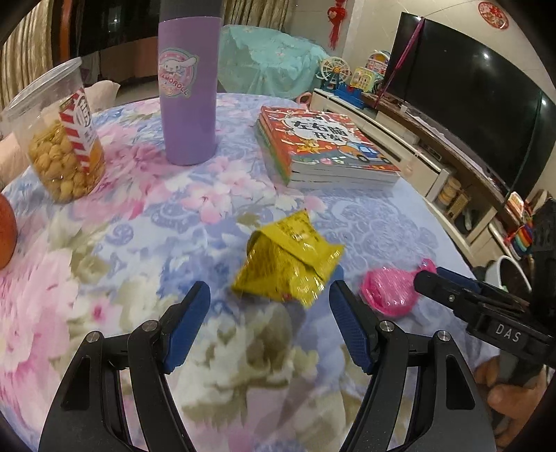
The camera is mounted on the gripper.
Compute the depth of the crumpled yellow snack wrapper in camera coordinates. 11.0 centimetres
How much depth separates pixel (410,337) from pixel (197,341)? 4.3 centimetres
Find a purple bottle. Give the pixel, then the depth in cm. (189,94), 16.3 centimetres
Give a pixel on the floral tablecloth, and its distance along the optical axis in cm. (122,278), 12.8 centimetres
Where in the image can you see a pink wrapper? (389,292)
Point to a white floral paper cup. This photo doesn't show any white floral paper cup.
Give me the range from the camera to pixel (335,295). 10.4 centimetres
